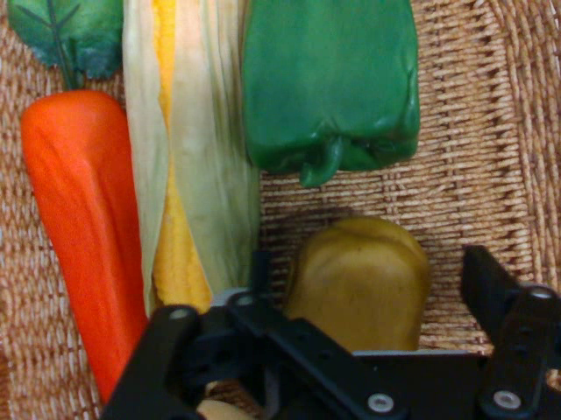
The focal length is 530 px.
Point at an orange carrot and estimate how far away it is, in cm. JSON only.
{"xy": [79, 227], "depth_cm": 20.7}
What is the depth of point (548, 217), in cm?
22.1
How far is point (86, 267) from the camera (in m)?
0.208
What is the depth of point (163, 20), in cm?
19.8
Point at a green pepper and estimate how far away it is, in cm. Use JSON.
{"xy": [329, 83], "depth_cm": 17.8}
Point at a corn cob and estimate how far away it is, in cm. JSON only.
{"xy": [189, 174], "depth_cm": 19.7}
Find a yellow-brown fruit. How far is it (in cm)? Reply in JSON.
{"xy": [360, 279], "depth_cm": 18.7}
